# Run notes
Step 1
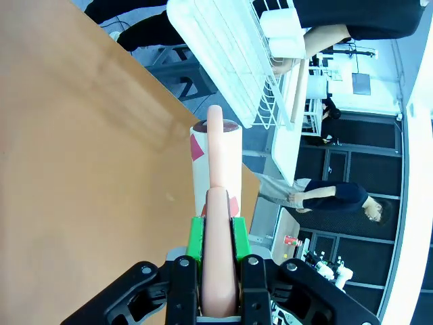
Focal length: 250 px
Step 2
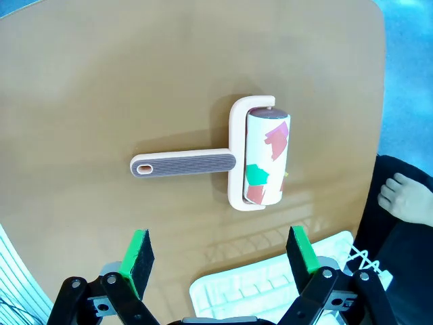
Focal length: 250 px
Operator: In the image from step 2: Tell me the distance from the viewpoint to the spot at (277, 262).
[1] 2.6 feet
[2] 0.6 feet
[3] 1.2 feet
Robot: [3] 1.2 feet
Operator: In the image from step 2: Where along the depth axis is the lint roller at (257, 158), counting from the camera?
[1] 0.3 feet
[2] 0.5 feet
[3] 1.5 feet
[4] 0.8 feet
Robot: [4] 0.8 feet
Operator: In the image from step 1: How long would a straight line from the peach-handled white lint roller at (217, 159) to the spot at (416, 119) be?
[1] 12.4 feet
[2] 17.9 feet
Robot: [2] 17.9 feet
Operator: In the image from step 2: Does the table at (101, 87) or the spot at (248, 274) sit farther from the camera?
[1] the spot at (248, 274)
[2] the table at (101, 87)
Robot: [1] the spot at (248, 274)
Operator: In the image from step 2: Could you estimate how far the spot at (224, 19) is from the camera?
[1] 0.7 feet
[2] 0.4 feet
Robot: [1] 0.7 feet
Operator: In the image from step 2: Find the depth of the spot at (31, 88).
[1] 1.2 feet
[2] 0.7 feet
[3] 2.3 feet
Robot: [2] 0.7 feet
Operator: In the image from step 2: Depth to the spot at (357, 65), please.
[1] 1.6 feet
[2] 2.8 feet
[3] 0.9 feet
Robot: [3] 0.9 feet
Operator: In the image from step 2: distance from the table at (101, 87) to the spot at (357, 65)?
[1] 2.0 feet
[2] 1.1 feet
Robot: [2] 1.1 feet
